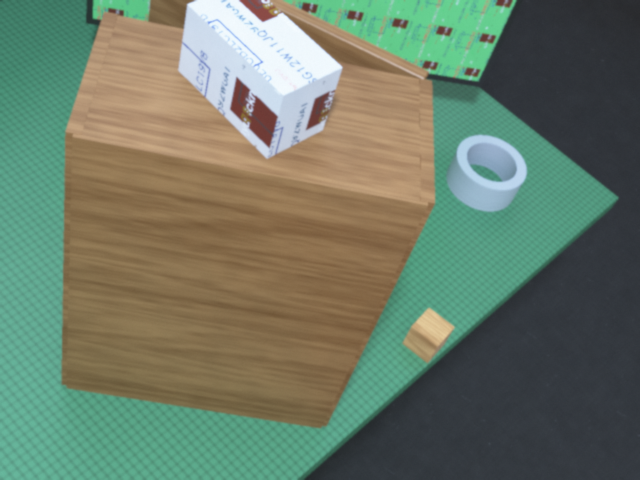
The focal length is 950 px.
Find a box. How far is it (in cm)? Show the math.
Pixel: (258, 71)
Endpoints: (216, 106), (295, 26)
Size in the image = √((295 - 216)² + (106 - 26)²) = 112 px
Actual size ≈ 9.4 cm
Distance = focal length · actual size / size in the image = 950 · 9.4 / 112 = 79.7 cm
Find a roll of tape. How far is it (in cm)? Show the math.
Pixel: (493, 160)
Endpoints: (453, 157), (518, 189)
Size in the image = √((518 - 453)² + (189 - 157)²) = 72 px
Actual size ≈ 10.3 cm
Distance = focal length · actual size / size in the image = 950 · 10.3 / 72 = 135.9 cm
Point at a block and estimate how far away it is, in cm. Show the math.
Pixel: (428, 335)
Endpoints: (414, 352), (441, 317)
Size in the image = √((441 - 414)² + (352 - 317)²) = 44 px
Actual size ≈ 5.5 cm
Distance = focal length · actual size / size in the image = 950 · 5.5 / 44 = 118.8 cm
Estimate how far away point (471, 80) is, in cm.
139.4
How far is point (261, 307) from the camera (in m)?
0.914
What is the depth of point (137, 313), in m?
0.935
